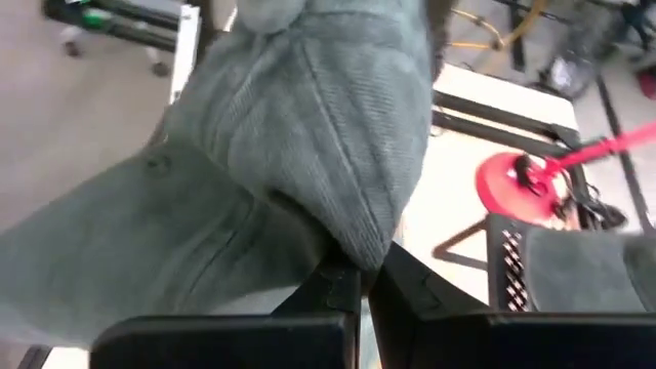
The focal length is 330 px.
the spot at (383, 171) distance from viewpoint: 0.09 meters.
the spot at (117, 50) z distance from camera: 1.62 meters.
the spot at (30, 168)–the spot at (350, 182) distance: 1.66 meters.
